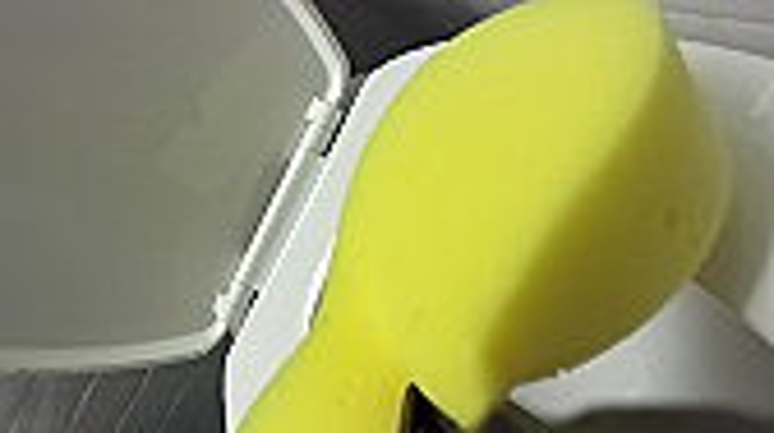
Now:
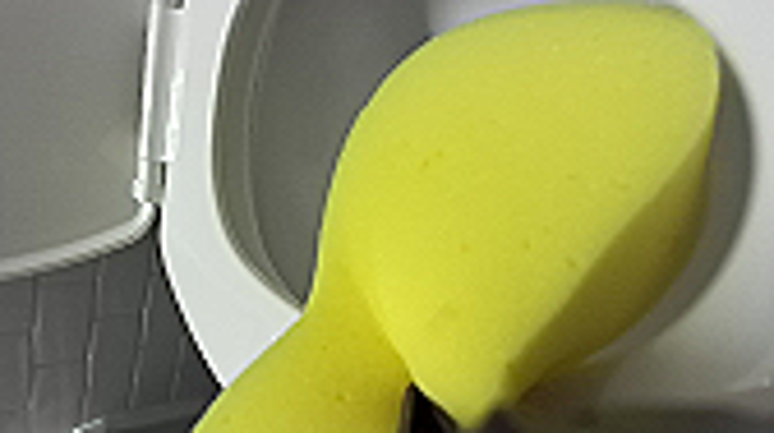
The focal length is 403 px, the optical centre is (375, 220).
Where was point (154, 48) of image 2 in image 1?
[289, 183]
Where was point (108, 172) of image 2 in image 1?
[202, 284]
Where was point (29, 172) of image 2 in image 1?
[133, 273]
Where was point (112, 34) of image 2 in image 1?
[255, 165]
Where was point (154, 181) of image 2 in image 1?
[242, 302]
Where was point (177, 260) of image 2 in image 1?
[243, 400]
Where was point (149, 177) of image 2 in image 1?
[238, 298]
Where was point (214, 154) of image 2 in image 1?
[316, 310]
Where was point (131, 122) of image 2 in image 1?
[242, 243]
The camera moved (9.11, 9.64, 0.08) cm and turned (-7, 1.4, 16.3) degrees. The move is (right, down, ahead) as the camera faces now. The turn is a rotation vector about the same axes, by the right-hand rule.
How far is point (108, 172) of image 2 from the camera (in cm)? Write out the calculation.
Match in image 1: (202, 284)
Lens distortion: small
Corrected for the turn = (202, 284) rotated by (7, -1.4, -16.3) degrees = (212, 282)
Parallax in y = 282 − 172 = 110 px
Pixels from centre = 282 − 220 = 62 px
Depth = (focal length × move down − pixels from centre × move ahead) ÷ parallax = (403 × 9.64 − 62 × 0.08) ÷ 110 = (3884.92 − 4.96) ÷ 110 = 3879.96 ÷ 110 = 35.3 cm
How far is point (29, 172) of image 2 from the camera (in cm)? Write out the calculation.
Match in image 1: (133, 273)
Lens distortion: small
Corrected for the turn = (133, 273) rotated by (7, -1.4, -16.3) degrees = (142, 291)
Parallax in y = 291 − 172 = 119 px
Pixels from centre = 291 − 220 = 71 px
Depth = (focal length × move down − pixels from centre × move ahead) ÷ parallax = (403 × 9.64 − 71 × 0.08) ÷ 119 = (3884.92 − 5.68) ÷ 119 = 3879.24 ÷ 119 = 32.6 cm
